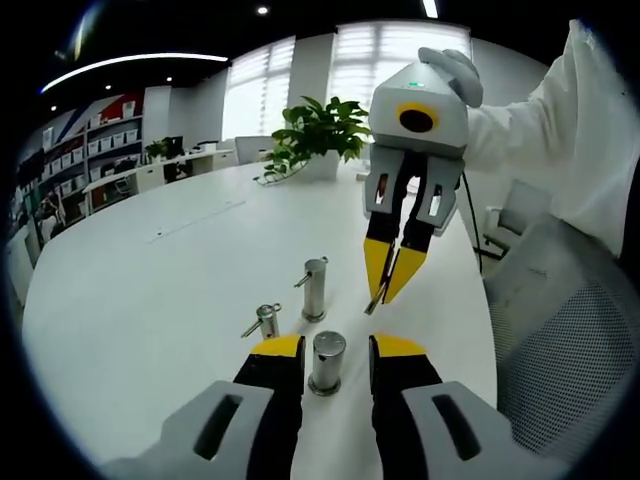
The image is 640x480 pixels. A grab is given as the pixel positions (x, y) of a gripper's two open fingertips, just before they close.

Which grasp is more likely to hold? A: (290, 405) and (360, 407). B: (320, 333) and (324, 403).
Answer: B

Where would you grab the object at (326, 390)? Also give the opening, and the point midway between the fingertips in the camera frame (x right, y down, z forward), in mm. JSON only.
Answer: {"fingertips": [[298, 360], [355, 370]], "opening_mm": 41, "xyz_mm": [-5, 86, 131]}

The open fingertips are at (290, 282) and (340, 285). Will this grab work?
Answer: Yes

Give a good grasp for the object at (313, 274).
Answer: [[298, 275], [335, 304]]

